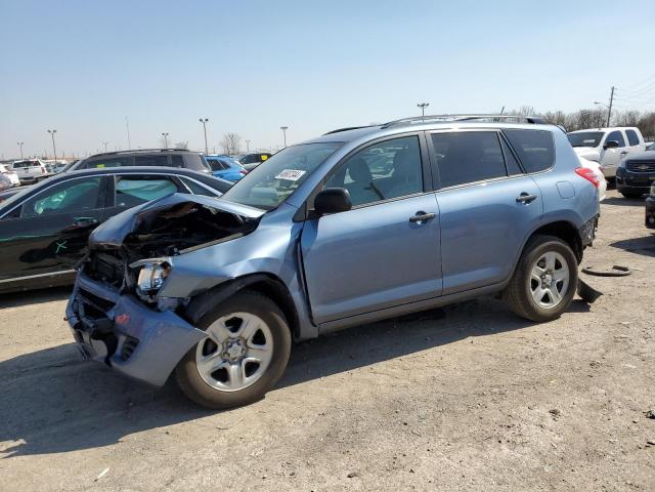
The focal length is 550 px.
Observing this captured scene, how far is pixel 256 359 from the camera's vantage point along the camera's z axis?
3785 mm

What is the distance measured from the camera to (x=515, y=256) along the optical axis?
191 inches

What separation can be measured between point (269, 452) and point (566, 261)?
3409 millimetres

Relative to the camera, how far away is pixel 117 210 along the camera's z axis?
696 centimetres

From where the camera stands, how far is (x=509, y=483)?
9.14 feet

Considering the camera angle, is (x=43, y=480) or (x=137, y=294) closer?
(x=43, y=480)

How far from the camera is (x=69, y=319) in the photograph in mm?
4066

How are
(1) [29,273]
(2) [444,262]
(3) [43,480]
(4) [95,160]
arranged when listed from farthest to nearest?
(4) [95,160]
(1) [29,273]
(2) [444,262]
(3) [43,480]

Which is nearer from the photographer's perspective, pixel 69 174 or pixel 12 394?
pixel 12 394

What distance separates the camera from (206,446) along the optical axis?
3.30 m

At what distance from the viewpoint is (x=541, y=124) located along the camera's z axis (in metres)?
5.46

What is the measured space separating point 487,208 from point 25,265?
530cm

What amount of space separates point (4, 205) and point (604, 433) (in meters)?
6.67

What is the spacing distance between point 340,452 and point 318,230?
1.54 meters

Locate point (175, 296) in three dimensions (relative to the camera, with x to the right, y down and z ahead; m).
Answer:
(-0.97, 0.32, 3.51)

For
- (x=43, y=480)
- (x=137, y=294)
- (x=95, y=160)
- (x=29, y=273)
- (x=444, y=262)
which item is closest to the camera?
(x=43, y=480)

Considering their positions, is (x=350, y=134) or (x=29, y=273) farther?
(x=29, y=273)

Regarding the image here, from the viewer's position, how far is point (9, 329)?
5746 millimetres

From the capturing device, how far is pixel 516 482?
9.16 feet

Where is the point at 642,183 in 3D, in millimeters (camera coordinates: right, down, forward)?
(7736, -1522, 13477)

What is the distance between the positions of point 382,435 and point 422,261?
1520 mm

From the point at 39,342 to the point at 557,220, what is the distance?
5027 mm

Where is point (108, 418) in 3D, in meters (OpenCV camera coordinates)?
(-1.48, 1.17, 3.72)
